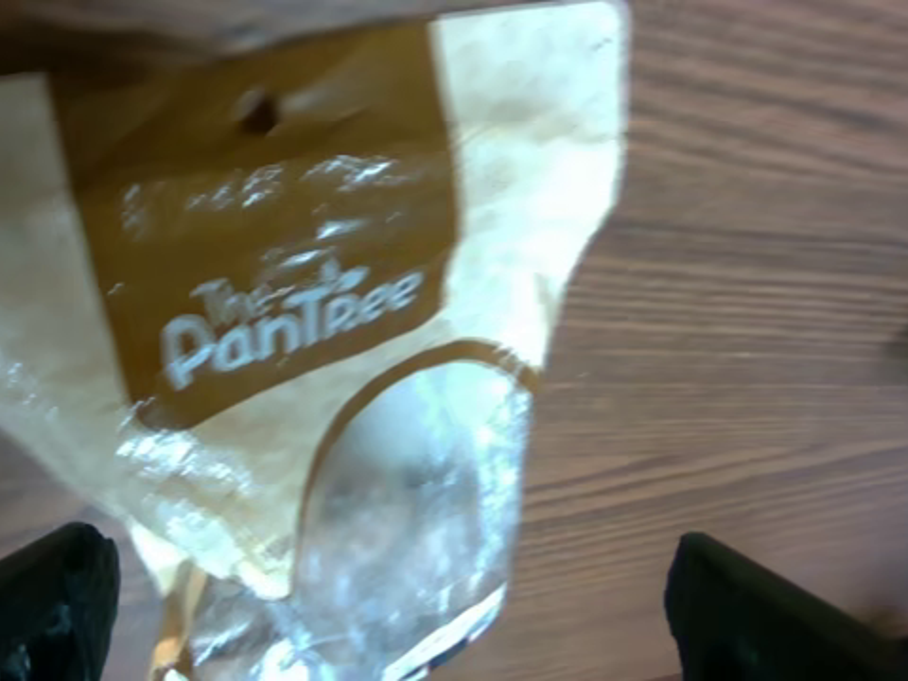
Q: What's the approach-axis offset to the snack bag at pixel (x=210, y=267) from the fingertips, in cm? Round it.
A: That'd be 5 cm.
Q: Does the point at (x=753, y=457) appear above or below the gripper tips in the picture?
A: In the picture, the point at (x=753, y=457) is above the gripper tips.
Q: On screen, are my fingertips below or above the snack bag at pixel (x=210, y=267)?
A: In the picture, the fingertips are below the snack bag at pixel (x=210, y=267).
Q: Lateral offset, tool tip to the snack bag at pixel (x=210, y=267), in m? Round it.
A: 0.03 m to the left, more or less.
